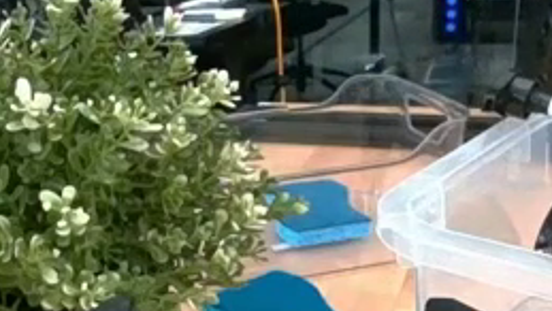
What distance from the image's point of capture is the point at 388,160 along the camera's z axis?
2.372 feet

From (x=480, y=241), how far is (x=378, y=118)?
0.615 metres

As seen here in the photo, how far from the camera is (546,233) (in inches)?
9.82

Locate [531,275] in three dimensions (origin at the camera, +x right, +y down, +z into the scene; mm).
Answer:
(70, 33, 193)

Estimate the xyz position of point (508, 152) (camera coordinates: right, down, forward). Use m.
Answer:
(0.095, -0.001, 0.294)

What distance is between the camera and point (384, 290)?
0.478 meters

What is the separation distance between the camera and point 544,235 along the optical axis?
0.250 meters

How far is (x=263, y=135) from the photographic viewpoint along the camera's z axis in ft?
2.724

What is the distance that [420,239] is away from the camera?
21.4cm

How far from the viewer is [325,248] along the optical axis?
542 mm

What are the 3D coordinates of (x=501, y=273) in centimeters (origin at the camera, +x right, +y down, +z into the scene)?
(6.3, 3.4, 19.8)

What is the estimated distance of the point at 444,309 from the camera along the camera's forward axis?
0.102 meters

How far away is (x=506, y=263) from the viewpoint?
0.645 feet
